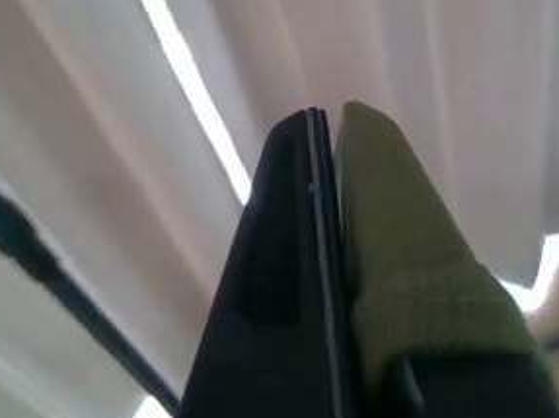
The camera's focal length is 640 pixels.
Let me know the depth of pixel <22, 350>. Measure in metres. It's 0.925 metres away.
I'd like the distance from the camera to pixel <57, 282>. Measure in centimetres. Depth: 53.2 centimetres.
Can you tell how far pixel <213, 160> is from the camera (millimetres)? It's 716 millimetres away.
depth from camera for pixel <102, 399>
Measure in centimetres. I'd say 112.9 centimetres.
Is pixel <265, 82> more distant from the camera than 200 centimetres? No.
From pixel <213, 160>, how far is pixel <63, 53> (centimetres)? It's about 19.6 centimetres.
